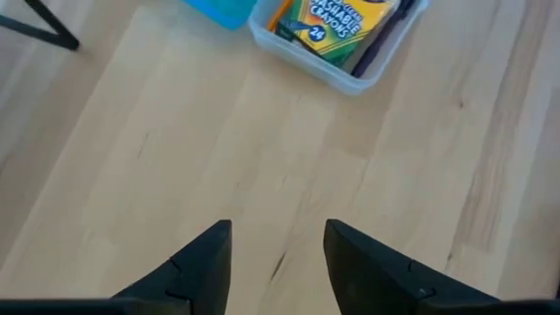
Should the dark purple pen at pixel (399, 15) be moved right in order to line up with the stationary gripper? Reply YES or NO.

NO

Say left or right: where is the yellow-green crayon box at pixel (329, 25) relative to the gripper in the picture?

Right

